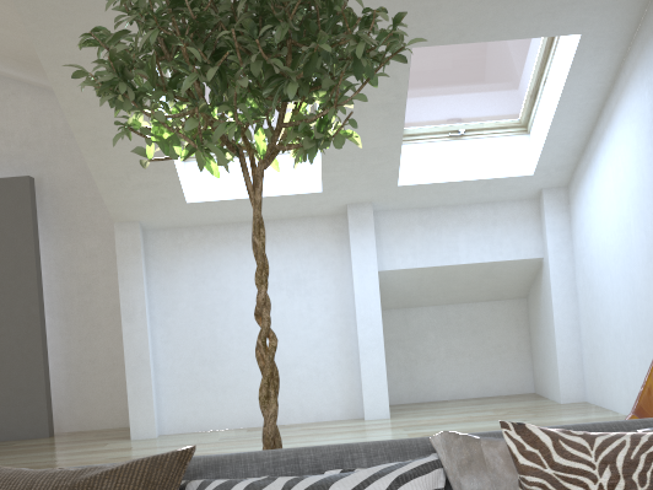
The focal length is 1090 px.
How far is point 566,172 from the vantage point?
8483mm

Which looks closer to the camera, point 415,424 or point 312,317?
point 415,424

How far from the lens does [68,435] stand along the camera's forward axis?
9.27m

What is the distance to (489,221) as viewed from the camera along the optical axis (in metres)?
8.85

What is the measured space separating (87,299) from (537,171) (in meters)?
4.05

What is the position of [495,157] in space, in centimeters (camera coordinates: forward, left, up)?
(848, -131, 67)

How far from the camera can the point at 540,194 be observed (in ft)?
28.8

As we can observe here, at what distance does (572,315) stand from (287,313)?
2271 millimetres

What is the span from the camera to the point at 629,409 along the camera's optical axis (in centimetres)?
752

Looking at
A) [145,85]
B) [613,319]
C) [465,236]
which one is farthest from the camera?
[465,236]

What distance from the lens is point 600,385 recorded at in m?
8.17

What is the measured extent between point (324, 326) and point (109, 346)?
2.07 m

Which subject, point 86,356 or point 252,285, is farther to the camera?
point 86,356

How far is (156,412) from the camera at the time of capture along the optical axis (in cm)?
868

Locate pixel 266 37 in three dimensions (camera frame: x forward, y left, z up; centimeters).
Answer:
(259, 14, 49)

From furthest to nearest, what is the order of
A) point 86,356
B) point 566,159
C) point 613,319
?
point 86,356
point 566,159
point 613,319

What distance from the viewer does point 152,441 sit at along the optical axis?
8.33 m

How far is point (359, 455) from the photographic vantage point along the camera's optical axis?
87.4 inches

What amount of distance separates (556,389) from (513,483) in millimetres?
6919

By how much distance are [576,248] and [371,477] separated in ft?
22.3

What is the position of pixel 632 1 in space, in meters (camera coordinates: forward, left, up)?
(6.52, -1.82, 1.44)

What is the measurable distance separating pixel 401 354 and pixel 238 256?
5.99 feet
